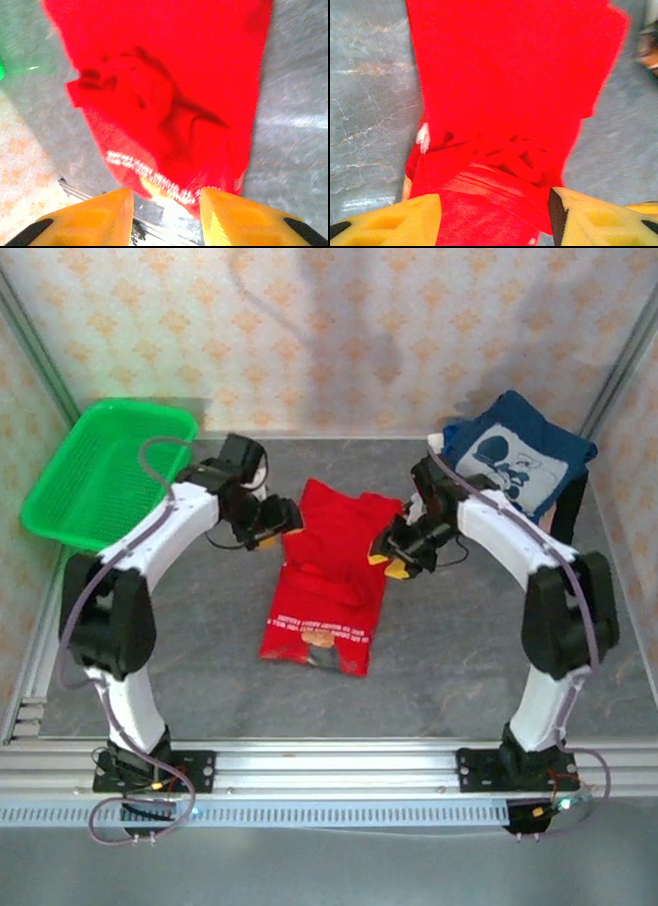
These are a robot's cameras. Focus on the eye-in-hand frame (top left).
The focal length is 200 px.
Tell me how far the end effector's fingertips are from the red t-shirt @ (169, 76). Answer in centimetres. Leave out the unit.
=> 10.2
